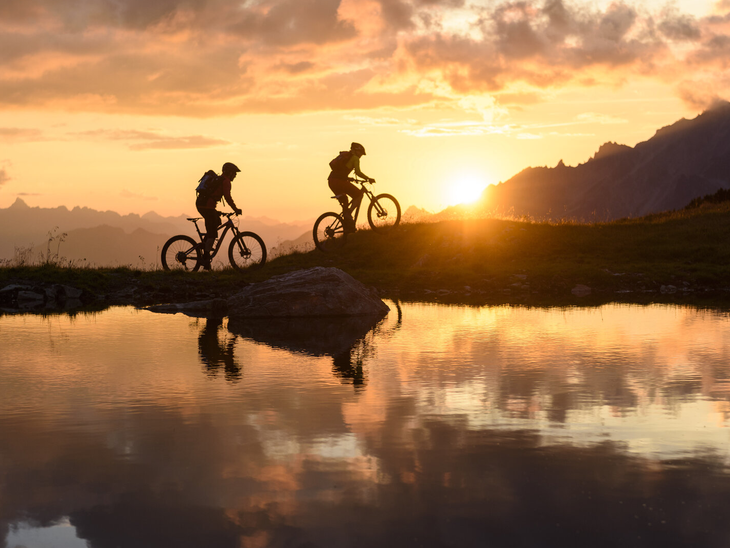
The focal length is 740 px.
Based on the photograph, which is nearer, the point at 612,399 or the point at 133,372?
the point at 612,399

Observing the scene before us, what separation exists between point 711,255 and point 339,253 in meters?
14.7

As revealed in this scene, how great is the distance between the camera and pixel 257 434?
665cm

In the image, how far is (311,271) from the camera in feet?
59.1

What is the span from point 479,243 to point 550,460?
23.9m

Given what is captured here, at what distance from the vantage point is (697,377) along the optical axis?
9.41 meters

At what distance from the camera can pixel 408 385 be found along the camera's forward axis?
29.4 ft

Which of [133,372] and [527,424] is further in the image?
[133,372]

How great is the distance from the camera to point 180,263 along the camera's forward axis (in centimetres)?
2423

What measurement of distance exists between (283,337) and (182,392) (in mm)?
5035

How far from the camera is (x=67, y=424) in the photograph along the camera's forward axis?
279 inches

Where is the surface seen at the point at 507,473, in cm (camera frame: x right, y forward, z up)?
(107, 558, -150)

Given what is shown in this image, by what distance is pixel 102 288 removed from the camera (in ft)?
72.3

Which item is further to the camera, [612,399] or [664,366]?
[664,366]

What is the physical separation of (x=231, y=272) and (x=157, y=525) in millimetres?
20901

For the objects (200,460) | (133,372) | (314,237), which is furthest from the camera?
(314,237)

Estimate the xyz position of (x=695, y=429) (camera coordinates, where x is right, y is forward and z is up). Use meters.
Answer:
(3.04, 6.89, -1.43)

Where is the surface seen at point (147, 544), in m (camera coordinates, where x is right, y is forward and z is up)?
(-1.31, 4.41, -1.62)

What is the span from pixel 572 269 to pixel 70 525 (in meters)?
23.4

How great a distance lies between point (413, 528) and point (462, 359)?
633 cm

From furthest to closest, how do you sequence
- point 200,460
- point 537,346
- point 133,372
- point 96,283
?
1. point 96,283
2. point 537,346
3. point 133,372
4. point 200,460

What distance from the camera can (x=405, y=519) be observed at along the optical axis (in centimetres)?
472

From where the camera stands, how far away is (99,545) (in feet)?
14.5
